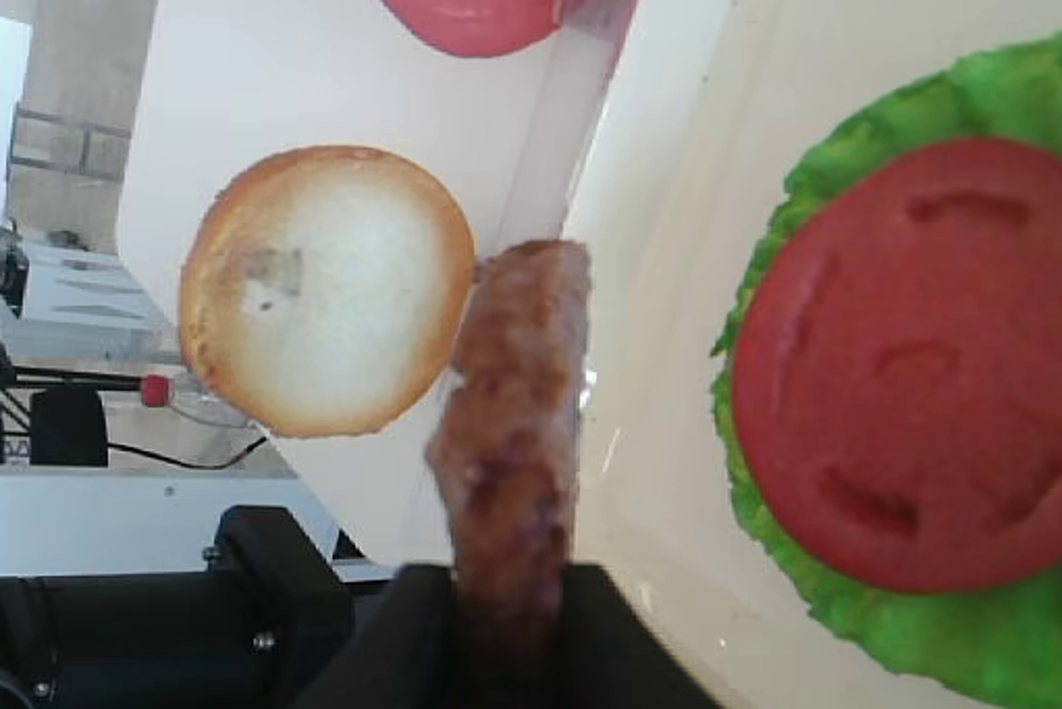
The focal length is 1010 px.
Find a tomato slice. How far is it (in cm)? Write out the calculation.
Position in the image: (965, 362)
Edges: (947, 142), (947, 589)
Apparent size = 589 - 142 = 447 px
Physical size ≈ 8.1 cm
Distance = focal length · physical size / apparent size = 1010 · 8.1 / 447 = 18.3 cm
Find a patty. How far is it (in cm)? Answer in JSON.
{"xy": [508, 435], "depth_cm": 10.9}
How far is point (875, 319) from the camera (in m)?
0.195
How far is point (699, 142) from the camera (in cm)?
27.4
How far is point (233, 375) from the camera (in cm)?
30.4
